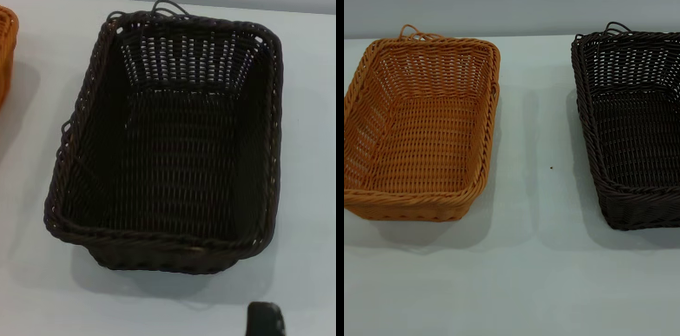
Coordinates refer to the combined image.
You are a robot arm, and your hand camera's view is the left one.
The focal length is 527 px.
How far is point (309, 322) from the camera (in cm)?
48.7
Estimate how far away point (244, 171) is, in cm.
55.2
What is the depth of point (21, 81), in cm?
68.3
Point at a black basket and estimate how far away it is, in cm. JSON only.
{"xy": [177, 148], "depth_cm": 60.3}
